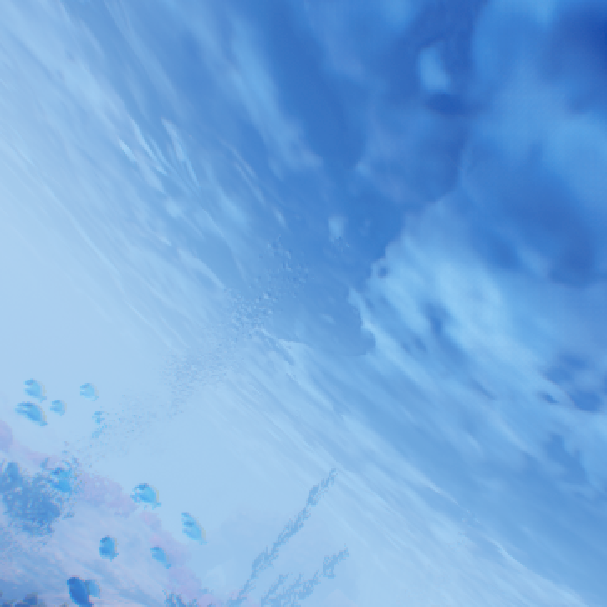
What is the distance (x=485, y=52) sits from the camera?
345 inches

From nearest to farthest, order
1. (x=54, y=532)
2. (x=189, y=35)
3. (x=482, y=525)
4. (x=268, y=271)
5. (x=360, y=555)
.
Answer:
1. (x=189, y=35)
2. (x=54, y=532)
3. (x=268, y=271)
4. (x=482, y=525)
5. (x=360, y=555)

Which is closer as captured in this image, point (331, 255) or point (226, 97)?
point (226, 97)

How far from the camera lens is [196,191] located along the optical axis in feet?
66.4

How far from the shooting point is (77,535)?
1761 centimetres

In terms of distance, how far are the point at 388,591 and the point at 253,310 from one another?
64.1 metres

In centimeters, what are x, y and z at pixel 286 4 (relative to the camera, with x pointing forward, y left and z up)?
(1109, 29, 557)

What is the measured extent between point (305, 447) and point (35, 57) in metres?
28.5

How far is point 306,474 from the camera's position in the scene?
4769 cm

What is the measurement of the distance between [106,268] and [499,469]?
33.9 m

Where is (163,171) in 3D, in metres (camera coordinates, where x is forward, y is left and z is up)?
(21.12, 5.21, 4.75)

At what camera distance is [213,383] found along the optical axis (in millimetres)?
47136

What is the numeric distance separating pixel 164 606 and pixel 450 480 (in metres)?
12.9

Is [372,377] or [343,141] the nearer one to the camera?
[343,141]

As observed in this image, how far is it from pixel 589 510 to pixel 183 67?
1769 centimetres

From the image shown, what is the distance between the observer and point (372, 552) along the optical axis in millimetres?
55540

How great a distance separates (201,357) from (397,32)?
34.8 meters

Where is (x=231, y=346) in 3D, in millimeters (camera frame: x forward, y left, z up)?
(33048, 4373, -2878)

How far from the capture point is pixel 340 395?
82.5ft

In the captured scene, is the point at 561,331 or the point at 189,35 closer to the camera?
the point at 561,331

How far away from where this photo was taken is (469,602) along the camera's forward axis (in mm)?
39102

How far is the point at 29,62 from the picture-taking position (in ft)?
75.2

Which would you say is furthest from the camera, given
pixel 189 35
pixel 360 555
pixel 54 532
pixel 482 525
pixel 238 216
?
pixel 360 555
